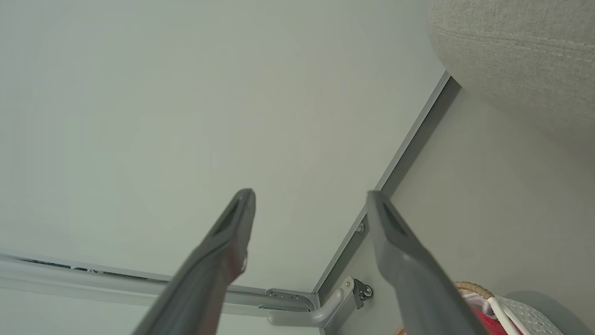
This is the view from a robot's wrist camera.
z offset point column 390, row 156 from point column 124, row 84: 16.4 cm
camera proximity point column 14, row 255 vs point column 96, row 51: point column 96, row 51
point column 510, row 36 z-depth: 21.5 cm
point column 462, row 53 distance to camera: 28.4 cm
